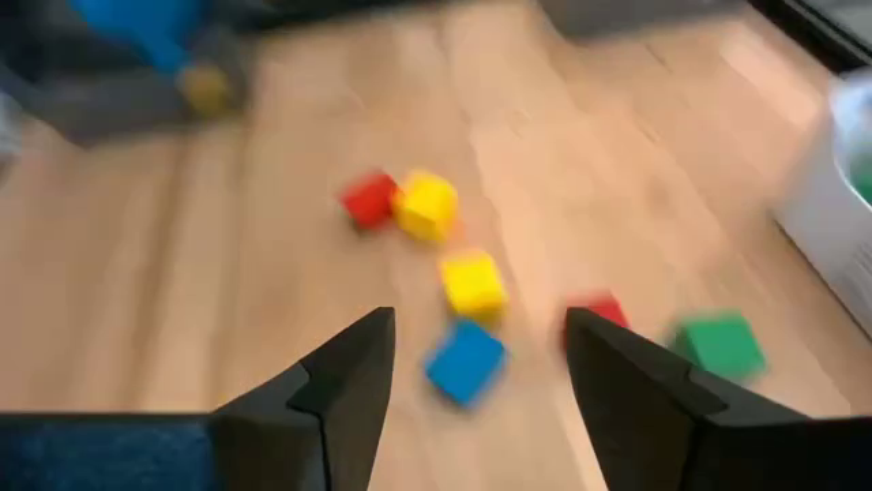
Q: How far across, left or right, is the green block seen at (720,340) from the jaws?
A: Right 12.9 cm
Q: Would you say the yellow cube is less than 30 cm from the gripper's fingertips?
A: Yep
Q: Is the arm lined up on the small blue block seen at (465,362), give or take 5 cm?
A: Nope
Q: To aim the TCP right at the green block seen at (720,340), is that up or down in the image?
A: Down
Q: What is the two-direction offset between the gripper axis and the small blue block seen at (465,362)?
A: Right 0.4 cm and down 8.2 cm
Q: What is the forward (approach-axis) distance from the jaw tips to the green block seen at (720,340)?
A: About 9.1 cm
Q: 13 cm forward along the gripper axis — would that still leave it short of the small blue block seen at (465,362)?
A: Nope
